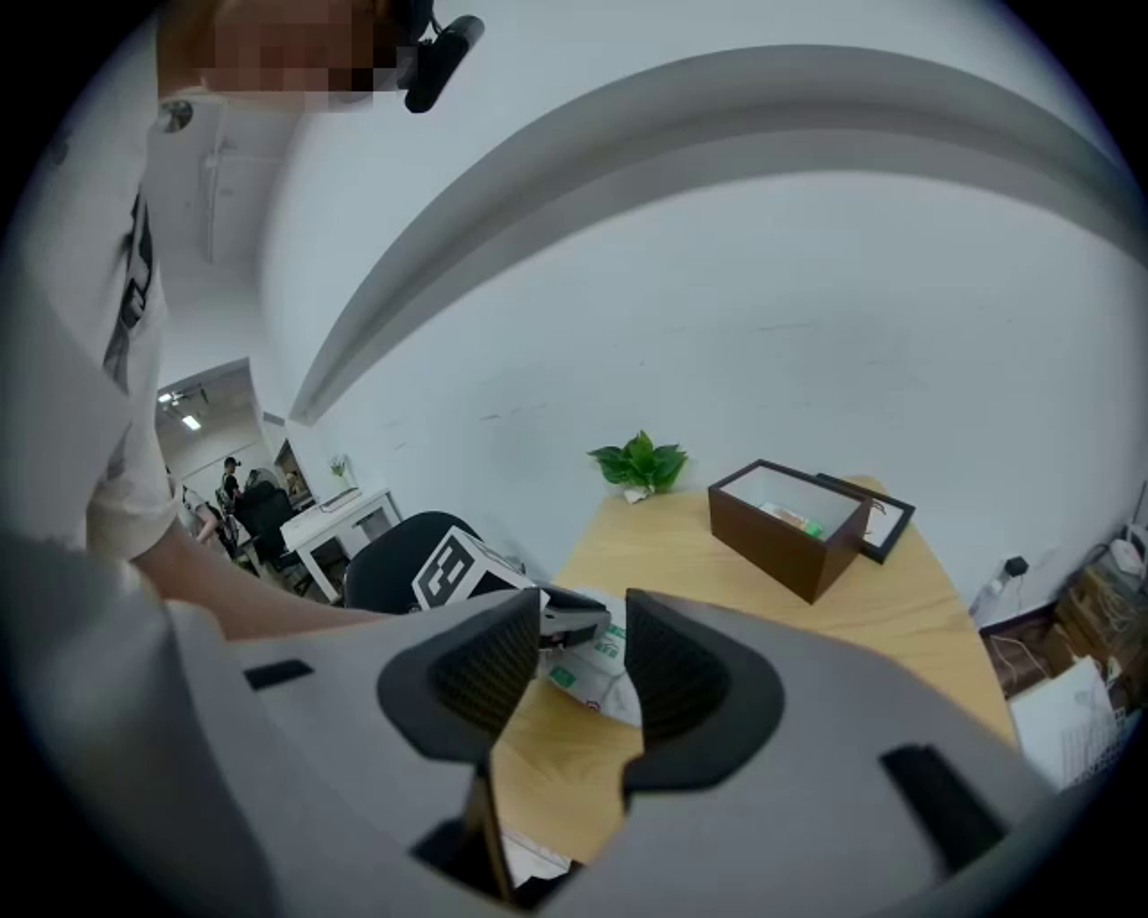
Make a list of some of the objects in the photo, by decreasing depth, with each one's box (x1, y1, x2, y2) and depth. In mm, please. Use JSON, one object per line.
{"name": "green potted plant", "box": [328, 454, 353, 489], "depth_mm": 1520}
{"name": "black chair", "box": [344, 511, 479, 615], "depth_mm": 620}
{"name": "green potted plant", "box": [588, 430, 687, 504], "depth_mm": 571}
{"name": "brown box", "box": [709, 461, 872, 602], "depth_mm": 249}
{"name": "white green plastic packet", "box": [540, 586, 642, 728], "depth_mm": 243}
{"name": "white cardboard box", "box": [413, 527, 535, 610], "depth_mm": 187}

